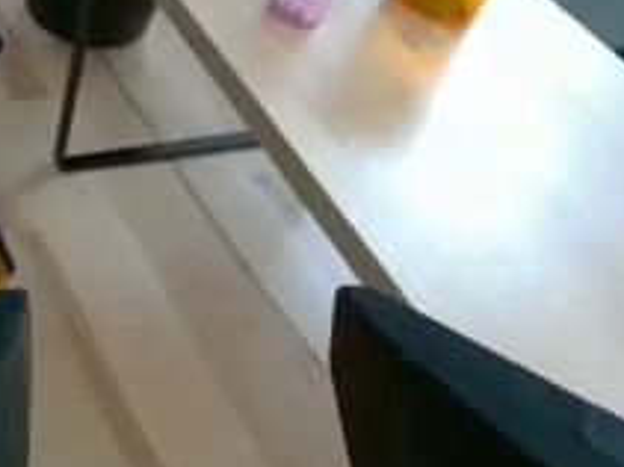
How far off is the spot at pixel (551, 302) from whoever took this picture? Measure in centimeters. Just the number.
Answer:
31.7
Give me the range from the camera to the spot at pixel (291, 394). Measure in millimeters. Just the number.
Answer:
445
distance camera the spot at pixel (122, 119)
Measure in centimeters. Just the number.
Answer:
53.8
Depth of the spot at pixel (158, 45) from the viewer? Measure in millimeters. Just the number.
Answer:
600
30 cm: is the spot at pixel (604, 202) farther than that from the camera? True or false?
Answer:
True.
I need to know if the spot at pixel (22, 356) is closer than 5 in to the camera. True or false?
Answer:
True.
